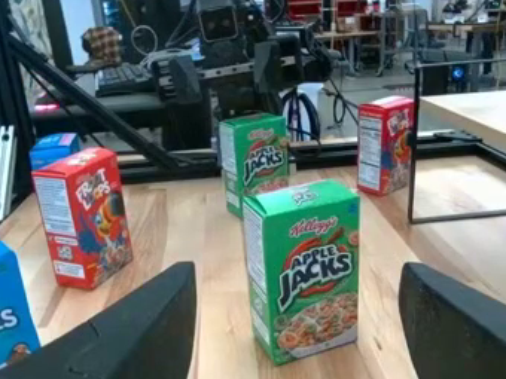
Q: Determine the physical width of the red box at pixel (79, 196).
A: 7.5cm
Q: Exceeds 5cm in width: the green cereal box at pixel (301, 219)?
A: yes
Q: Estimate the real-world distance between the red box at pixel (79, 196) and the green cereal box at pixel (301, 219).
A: 22.8cm
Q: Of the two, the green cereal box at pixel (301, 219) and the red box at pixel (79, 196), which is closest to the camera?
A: the green cereal box
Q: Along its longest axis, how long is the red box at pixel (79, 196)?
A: 12.5cm
